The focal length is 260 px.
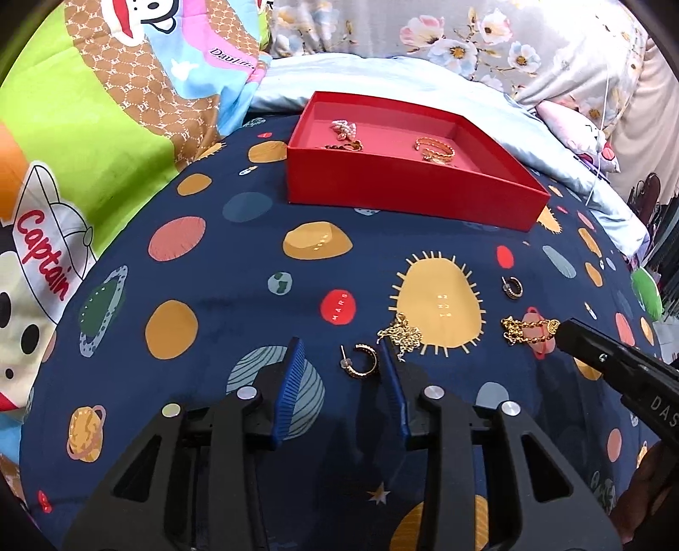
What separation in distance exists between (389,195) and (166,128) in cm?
26.5

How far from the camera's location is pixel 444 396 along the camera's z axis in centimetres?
7.2

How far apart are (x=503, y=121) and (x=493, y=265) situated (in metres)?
0.603

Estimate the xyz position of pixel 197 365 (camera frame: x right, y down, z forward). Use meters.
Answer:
(-0.072, 0.046, 0.112)

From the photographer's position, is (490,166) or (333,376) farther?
(490,166)

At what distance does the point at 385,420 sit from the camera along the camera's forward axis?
0.107 m

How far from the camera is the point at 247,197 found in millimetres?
204

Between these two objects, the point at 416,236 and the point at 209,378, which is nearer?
the point at 209,378

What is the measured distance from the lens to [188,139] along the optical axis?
24.4 centimetres

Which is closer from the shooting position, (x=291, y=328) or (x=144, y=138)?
(x=291, y=328)

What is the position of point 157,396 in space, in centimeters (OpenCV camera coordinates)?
(-9.2, 6.1, 9.7)

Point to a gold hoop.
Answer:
[363, 360]

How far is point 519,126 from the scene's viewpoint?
0.541 meters

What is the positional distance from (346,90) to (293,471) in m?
0.506

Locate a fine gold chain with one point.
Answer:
(401, 333)

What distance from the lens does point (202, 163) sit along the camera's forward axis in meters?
0.245

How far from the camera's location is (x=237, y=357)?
119mm

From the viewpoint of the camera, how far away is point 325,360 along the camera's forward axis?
12.5 centimetres

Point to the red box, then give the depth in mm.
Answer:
[382, 187], 188 mm

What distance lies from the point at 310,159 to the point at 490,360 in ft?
0.577
